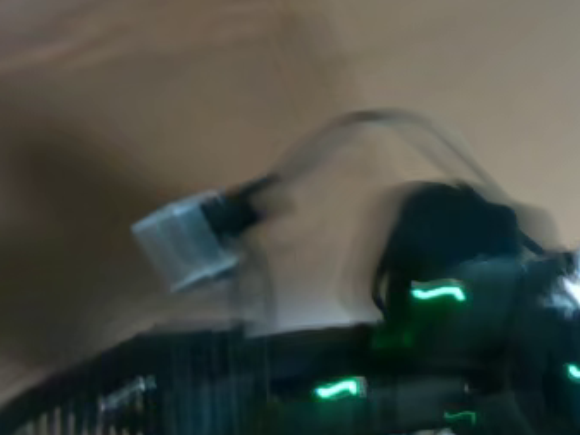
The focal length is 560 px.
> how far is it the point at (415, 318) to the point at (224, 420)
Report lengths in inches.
3.0
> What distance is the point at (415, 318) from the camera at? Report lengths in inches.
7.9
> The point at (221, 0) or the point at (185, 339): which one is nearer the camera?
point at (185, 339)
